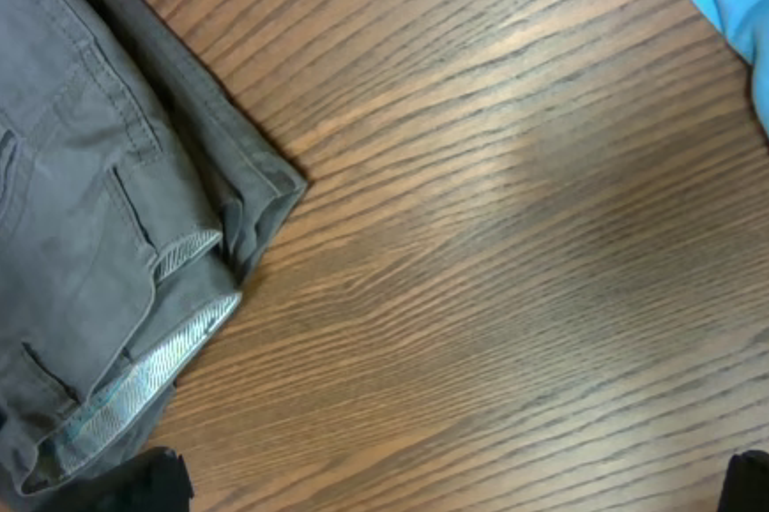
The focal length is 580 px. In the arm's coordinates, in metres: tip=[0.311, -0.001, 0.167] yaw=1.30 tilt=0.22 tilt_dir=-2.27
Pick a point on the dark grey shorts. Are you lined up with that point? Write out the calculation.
Dark grey shorts: pixel (96, 191)
Spot straight below the gripper: (534, 220)
Error right in the image ≈ -0.226 m
Error up in the image ≈ 0.004 m
Image right, in the arm's axes = (cos(yaw), sin(yaw)) = (cos(1.30), sin(1.30)) = (0.267, 0.964)
Image up, in the arm's axes = (-sin(yaw), cos(yaw)) = (-0.964, 0.267)
Move = error right × image right + error up × image up = -0.226 × (0.267, 0.964) + 0.004 × (-0.964, 0.267) = (-0.064, -0.217) m
Goal = tip + move = (0.311, -0.001) + (-0.064, -0.217) = (0.247, -0.218) m
Length of the move = √((-0.064)² + (-0.217)²) = 0.226 m
Lined up (within 0.02 m)? 0.226 ≥ 0.02, so no
